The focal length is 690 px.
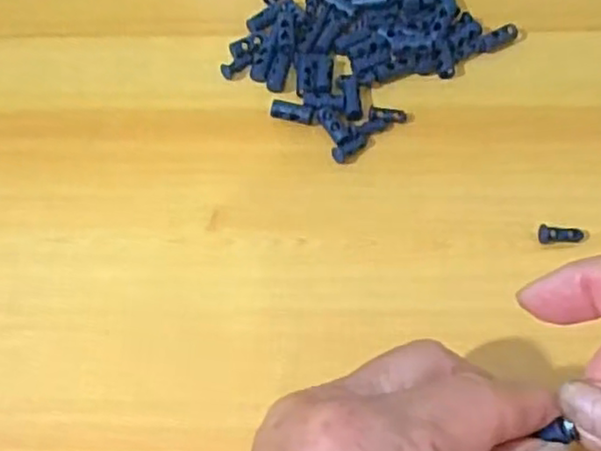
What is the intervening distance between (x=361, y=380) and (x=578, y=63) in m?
0.201

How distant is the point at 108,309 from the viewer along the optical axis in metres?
0.258

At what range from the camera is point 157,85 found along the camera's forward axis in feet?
1.018

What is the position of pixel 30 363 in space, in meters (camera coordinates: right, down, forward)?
(-0.098, 0.050, 0.247)

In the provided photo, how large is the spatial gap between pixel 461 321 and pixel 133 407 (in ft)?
0.399

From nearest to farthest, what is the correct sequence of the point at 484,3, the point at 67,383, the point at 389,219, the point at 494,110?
the point at 67,383
the point at 389,219
the point at 494,110
the point at 484,3

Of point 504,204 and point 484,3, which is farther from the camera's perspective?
point 484,3

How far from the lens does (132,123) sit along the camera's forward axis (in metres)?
0.302

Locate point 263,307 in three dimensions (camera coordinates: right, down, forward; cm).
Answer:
(-1.4, 3.1, 25.6)

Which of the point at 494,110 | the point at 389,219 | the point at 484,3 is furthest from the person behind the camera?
the point at 484,3

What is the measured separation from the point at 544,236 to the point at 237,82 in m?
0.147

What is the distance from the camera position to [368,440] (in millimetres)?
162

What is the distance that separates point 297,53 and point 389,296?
0.122m

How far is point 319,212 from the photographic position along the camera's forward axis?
0.909ft

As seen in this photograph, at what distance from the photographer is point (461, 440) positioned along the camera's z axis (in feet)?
0.565

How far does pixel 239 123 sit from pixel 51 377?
12.9 centimetres

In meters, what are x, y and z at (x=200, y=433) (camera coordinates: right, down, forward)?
(-0.034, 0.070, 0.232)

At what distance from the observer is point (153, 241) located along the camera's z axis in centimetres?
27.2

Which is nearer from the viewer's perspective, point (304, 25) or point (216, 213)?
point (216, 213)

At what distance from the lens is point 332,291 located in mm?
261

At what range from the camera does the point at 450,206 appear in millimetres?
280

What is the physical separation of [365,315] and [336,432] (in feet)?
0.317

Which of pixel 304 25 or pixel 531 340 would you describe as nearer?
pixel 531 340
